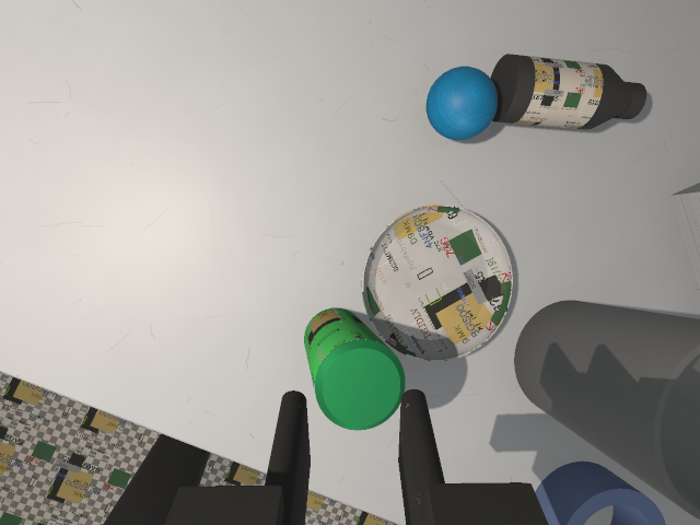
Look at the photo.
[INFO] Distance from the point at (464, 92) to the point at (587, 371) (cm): 22.1 centimetres
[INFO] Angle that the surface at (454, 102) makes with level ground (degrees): 36 deg
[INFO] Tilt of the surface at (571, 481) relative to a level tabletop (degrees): 90 deg
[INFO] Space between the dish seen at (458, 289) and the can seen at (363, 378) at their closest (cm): 0.6 centimetres
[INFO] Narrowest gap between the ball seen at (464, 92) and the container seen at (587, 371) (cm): 16.8 centimetres
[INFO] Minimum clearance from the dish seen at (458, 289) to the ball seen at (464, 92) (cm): 5.4 centimetres
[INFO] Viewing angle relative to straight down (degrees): 9 deg
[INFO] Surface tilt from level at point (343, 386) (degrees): 0 deg
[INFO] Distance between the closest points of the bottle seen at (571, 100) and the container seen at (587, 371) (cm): 15.1 centimetres
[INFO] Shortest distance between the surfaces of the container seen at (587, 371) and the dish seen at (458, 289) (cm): 3.3 centimetres
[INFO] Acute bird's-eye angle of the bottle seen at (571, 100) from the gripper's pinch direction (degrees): 3 deg
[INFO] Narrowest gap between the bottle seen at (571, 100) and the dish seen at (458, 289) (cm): 7.9 centimetres
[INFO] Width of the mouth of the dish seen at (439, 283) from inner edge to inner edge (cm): 13.0 centimetres
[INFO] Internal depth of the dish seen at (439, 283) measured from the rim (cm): 1.6 centimetres
